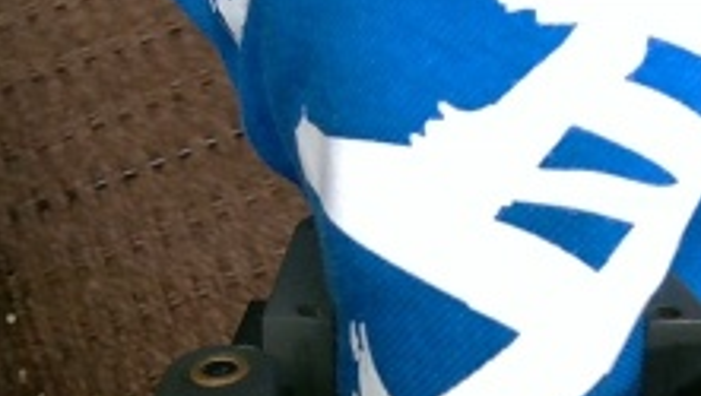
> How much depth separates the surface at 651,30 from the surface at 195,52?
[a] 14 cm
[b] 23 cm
b
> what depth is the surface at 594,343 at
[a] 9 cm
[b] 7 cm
b
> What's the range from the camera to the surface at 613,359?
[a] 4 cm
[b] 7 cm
b
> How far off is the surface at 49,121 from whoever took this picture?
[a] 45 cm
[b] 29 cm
b
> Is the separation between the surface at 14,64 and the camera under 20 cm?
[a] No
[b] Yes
a
